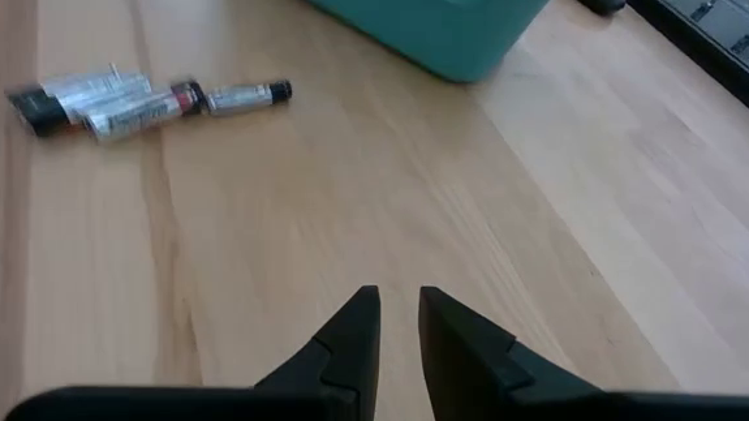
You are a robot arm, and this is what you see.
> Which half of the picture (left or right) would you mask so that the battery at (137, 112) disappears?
left
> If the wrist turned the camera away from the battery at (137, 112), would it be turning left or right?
right
